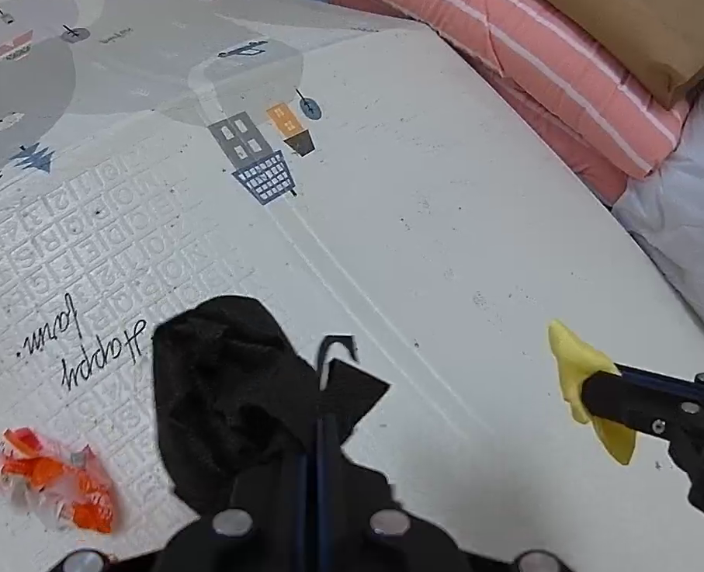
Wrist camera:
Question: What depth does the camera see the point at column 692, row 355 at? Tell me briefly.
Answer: I'd say 492 millimetres.

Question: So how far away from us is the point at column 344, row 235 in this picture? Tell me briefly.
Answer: Roughly 447 millimetres from the viewpoint.

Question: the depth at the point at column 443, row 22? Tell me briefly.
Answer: About 588 millimetres from the camera.

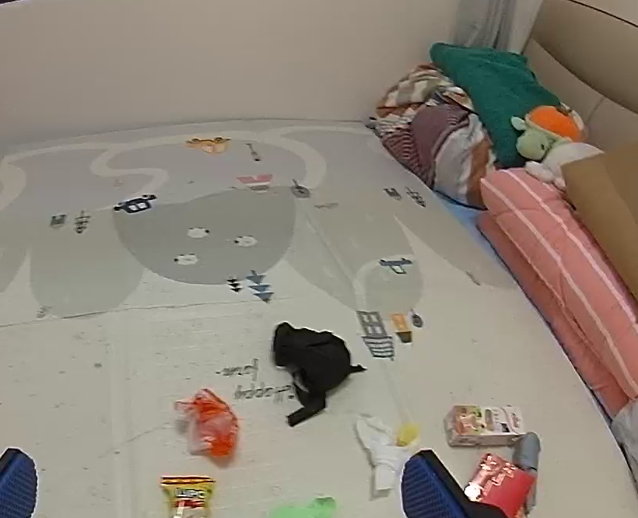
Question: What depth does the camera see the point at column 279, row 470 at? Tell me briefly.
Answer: I'd say 569 millimetres.

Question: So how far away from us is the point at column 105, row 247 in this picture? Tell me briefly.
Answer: Roughly 877 millimetres from the viewpoint.

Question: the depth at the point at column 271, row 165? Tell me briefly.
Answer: About 1232 millimetres from the camera.

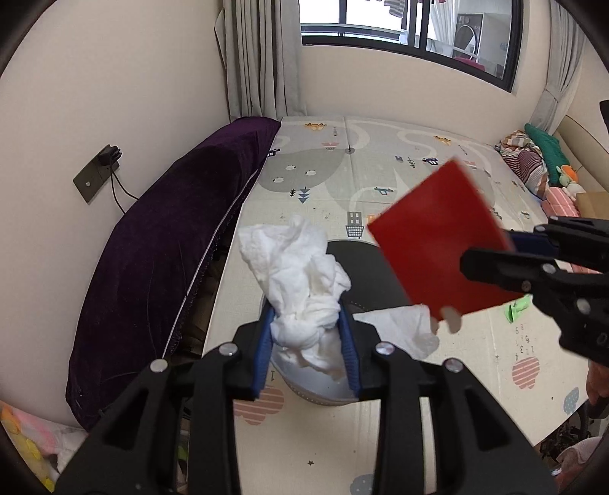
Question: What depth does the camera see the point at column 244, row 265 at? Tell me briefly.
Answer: I'd say 635 millimetres.

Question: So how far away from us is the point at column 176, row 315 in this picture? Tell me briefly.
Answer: Roughly 506 millimetres from the viewpoint.

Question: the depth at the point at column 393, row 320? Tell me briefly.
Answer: About 110 millimetres from the camera.

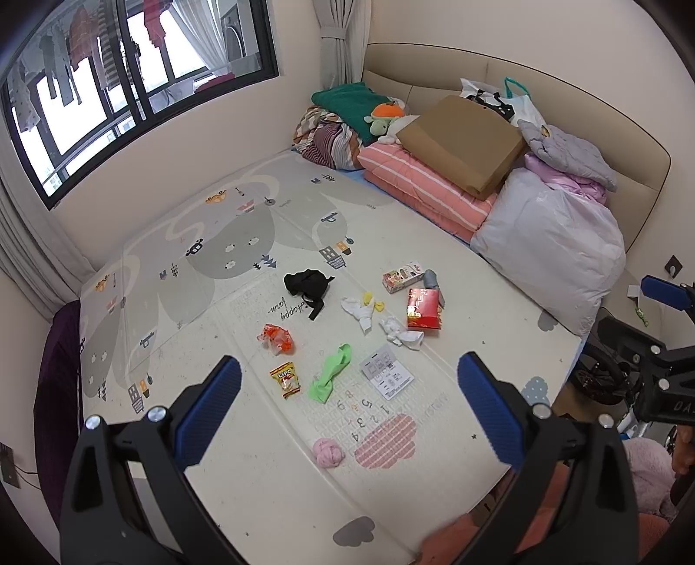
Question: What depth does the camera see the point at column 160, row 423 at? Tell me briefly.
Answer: I'd say 63 millimetres.

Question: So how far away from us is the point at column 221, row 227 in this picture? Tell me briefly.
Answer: Roughly 1029 millimetres from the viewpoint.

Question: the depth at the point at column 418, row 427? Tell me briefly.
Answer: About 538 millimetres from the camera.

